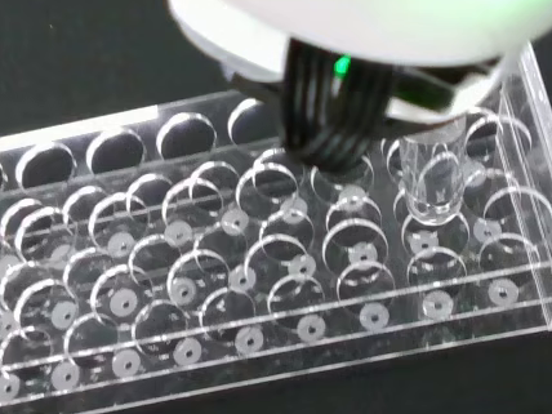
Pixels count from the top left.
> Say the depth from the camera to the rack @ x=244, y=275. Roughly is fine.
30 cm from the camera.
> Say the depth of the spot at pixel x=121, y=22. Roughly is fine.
38 cm from the camera.
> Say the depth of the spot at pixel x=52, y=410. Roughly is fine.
30 cm from the camera.
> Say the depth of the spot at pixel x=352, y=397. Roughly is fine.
28 cm from the camera.
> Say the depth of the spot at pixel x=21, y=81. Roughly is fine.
38 cm from the camera.
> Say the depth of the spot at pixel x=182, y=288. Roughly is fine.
31 cm from the camera.
